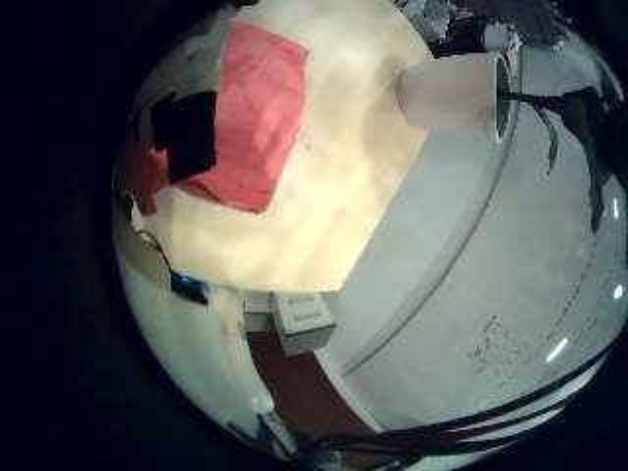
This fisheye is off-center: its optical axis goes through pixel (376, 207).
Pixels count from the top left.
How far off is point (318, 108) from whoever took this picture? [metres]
From the viewpoint of this photo, point (318, 108) is 0.21 m away.
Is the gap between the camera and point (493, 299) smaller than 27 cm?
No.
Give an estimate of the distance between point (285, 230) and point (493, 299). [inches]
From point (285, 230) to point (493, 299) it is 33 in.
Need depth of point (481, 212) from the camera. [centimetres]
From the lens, point (481, 212) is about 62 cm away.
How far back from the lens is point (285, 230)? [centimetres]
Relative to the camera, point (285, 230) sits at a depth of 27 cm.
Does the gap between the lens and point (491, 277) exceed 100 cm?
No.
